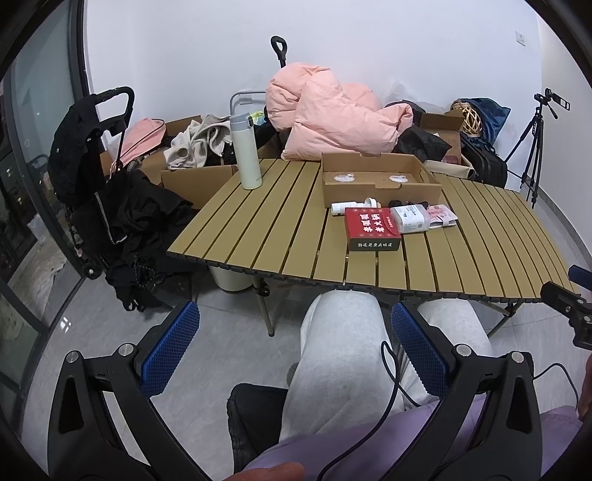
Question: Which is the more distant of the spot at pixel [229, 49] and the spot at pixel [174, 124]?
Answer: The spot at pixel [174, 124]

Question: Estimate how far from the lens the spot at pixel [335, 131] is. [inches] Roughly is fine.
Answer: 27 inches

Question: Estimate the distance between the camera and the spot at pixel [169, 194]. [inches] Roughly is fine.
Answer: 32 inches

